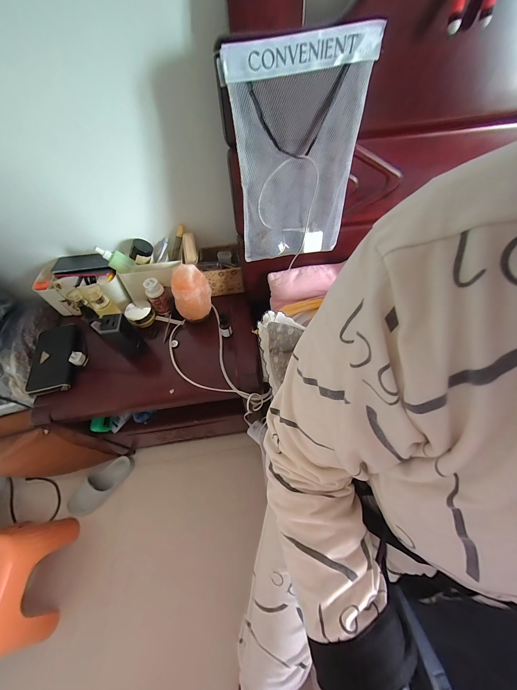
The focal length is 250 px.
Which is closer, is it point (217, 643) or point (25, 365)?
point (25, 365)

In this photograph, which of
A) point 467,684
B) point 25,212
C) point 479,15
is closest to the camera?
point 467,684

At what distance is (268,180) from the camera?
51.2 centimetres

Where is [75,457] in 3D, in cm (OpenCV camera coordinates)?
(-66.6, 40.9, 90.8)

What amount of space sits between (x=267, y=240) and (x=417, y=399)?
0.564 m

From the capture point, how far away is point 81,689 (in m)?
0.749

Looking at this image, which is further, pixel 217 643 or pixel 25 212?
pixel 217 643

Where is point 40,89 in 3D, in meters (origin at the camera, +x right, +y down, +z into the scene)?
(-0.428, -0.500, 0.489)

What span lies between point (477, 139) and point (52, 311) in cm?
116.8

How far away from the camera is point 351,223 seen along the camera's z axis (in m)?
0.622

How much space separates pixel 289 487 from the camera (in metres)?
0.253

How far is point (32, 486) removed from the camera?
3.303ft

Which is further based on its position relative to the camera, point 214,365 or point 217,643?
point 217,643

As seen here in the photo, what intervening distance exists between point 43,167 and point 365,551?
3.071 feet

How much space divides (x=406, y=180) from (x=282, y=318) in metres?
0.421

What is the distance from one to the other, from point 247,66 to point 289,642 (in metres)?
0.912

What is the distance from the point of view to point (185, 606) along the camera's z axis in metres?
0.876

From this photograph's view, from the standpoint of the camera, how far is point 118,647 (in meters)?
0.812

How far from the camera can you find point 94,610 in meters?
0.848

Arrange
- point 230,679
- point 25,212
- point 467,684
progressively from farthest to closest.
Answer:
point 230,679 > point 25,212 > point 467,684

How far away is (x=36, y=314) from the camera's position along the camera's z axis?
2.555ft

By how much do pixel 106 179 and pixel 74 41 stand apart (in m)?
0.232

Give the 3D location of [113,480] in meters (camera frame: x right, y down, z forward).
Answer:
(-0.569, 0.530, 0.975)
